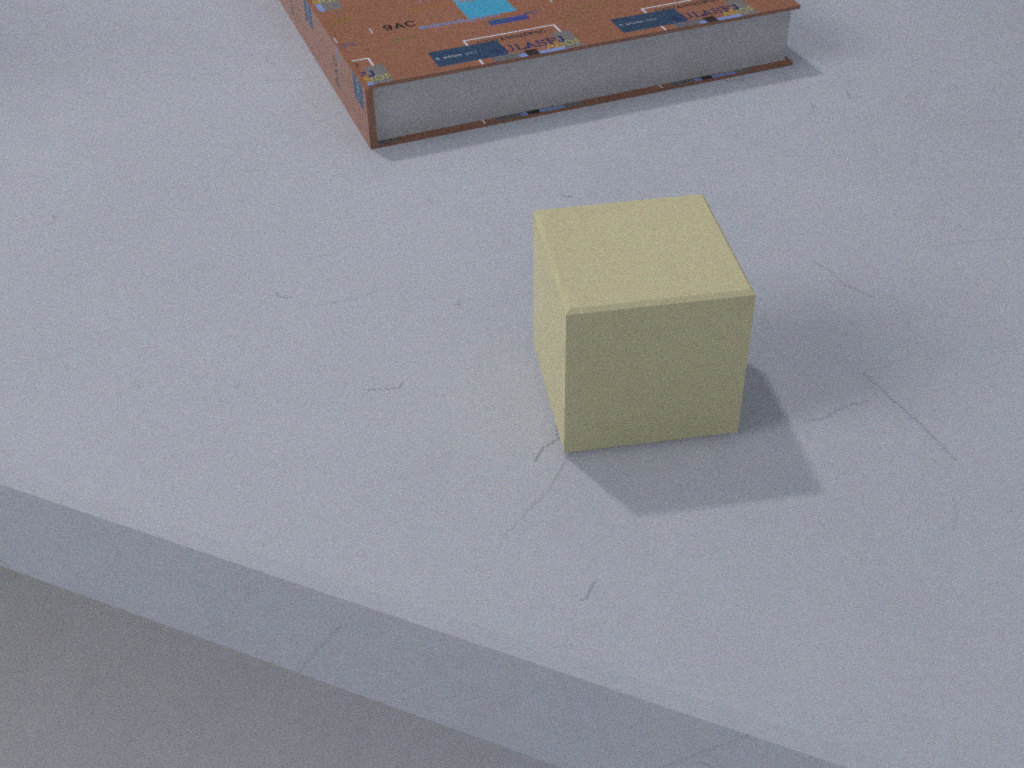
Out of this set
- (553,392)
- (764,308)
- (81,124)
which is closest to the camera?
(553,392)

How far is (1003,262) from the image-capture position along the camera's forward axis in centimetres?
27.9

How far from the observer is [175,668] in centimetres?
120.9

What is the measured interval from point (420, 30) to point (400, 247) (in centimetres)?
7.9

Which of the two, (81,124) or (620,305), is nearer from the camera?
(620,305)

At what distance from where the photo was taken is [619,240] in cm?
22.9

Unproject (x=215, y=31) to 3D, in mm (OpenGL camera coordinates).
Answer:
(-89, 106, -379)

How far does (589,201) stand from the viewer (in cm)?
30.2

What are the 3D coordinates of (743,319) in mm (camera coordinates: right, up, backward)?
(40, 11, -219)

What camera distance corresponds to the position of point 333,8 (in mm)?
347

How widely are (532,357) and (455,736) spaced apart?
949 millimetres

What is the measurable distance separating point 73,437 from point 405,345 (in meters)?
0.067

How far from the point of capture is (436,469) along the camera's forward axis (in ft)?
0.758

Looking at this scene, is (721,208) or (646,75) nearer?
(721,208)

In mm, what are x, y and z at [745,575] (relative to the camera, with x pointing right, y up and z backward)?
(39, -32, -210)

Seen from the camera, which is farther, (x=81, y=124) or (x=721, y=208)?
(x=81, y=124)

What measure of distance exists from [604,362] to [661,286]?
0.017m

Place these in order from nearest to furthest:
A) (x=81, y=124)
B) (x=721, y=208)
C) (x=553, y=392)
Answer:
(x=553, y=392), (x=721, y=208), (x=81, y=124)

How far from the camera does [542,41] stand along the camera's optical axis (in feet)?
1.080

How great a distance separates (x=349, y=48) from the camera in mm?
328

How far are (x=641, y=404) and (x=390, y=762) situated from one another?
38.07 inches

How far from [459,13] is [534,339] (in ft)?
0.420

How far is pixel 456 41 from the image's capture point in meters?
0.330
